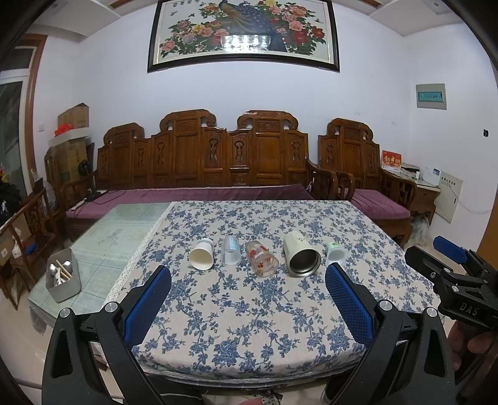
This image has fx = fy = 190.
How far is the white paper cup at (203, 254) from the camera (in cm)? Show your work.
Actual size ~ 6.6 cm
Opposite edges: (189, 254), (213, 254)
Size in the image = 213 - 189 = 24 px
Depth = focal length * actual size / size in the image = 190 * 6.6 / 24 = 52.2 cm
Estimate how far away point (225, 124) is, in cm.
153.7
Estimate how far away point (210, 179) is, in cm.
160.2
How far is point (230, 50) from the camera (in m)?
1.250
